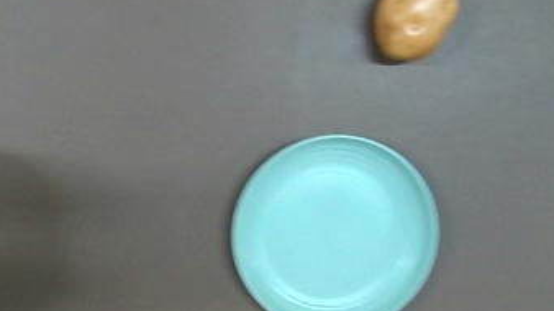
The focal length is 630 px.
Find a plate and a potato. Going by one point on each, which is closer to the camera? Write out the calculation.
Plate: at (335, 233), depth ≈ 63.0 cm
Potato: at (412, 7), depth ≈ 55.2 cm
Compare the depths: 55.2 < 63.0
Answer: potato
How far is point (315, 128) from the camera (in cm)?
62.1
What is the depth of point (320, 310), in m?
0.641
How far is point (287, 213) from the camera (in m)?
0.627
